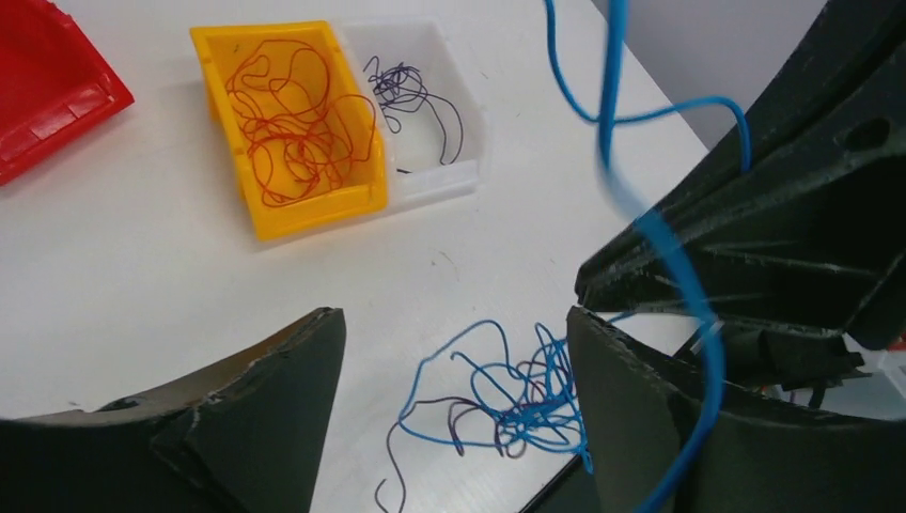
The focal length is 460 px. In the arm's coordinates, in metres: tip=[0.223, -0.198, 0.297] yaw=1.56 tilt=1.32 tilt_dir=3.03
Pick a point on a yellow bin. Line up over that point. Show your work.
Yellow bin: pixel (291, 107)
Where the gripper would land: (335, 411)
Error right in the image: about -0.079 m
Error up in the image: about 0.288 m
Image right, in the arm's axes = (cos(yaw), sin(yaw)) = (cos(1.56), sin(1.56)) = (0.011, 1.000)
Image up, in the arm's axes = (-sin(yaw), cos(yaw)) = (-1.000, 0.011)
Move = error right * image right + error up * image up = -0.079 * (0.011, 1.000) + 0.288 * (-1.000, 0.011) = (-0.289, -0.076) m
Target = tip + move = (0.223, -0.198) + (-0.289, -0.076) = (-0.066, -0.274) m
Length of the move = sqrt((-0.289)^2 + (-0.076)^2) = 0.299 m
Lined up already (within 0.02 m)? 0.299 >= 0.02, so no
